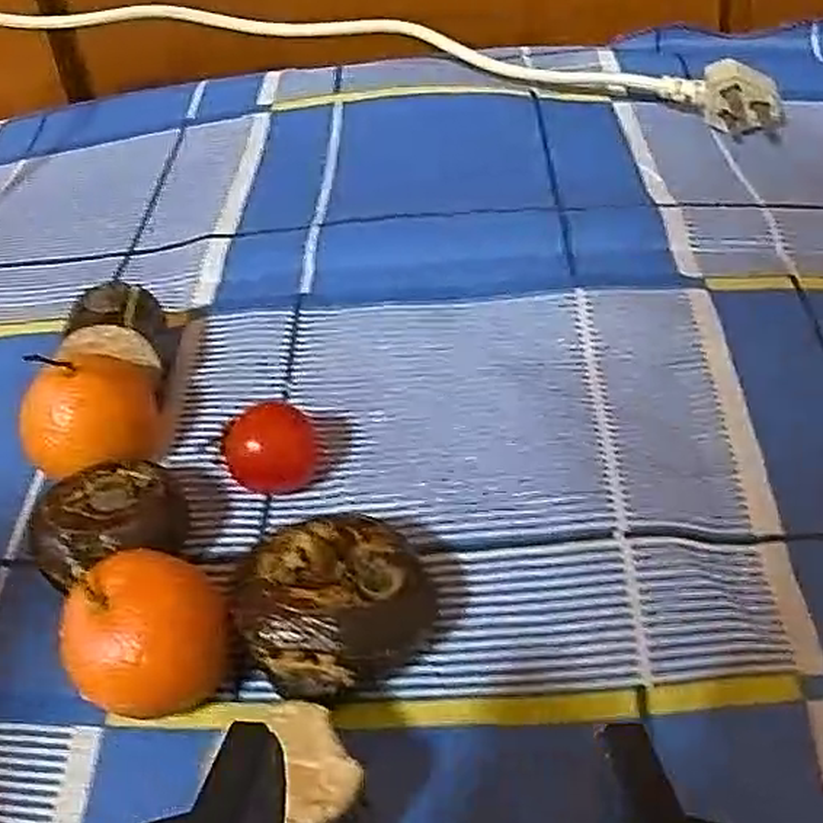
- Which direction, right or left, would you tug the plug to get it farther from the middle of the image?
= right
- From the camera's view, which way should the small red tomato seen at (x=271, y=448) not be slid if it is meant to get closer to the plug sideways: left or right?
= left
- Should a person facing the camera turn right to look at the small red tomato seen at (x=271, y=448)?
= yes
